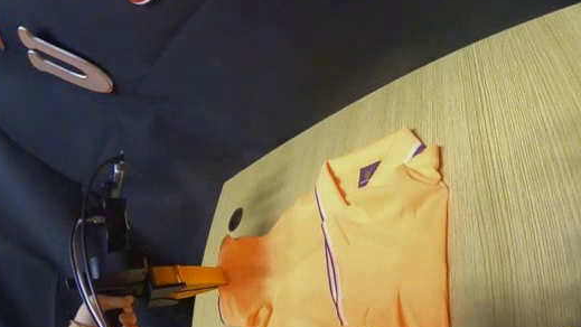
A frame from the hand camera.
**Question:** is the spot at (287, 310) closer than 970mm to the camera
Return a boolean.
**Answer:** True

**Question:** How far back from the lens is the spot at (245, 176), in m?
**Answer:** 0.772m.

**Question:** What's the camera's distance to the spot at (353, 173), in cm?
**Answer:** Roughly 45.5cm from the viewpoint.

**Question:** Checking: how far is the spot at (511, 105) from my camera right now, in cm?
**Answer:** Roughly 30.3cm from the viewpoint.

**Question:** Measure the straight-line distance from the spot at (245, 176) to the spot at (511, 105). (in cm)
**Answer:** They're about 57.1cm apart.

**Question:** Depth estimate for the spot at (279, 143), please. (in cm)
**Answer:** 70.8cm or so.

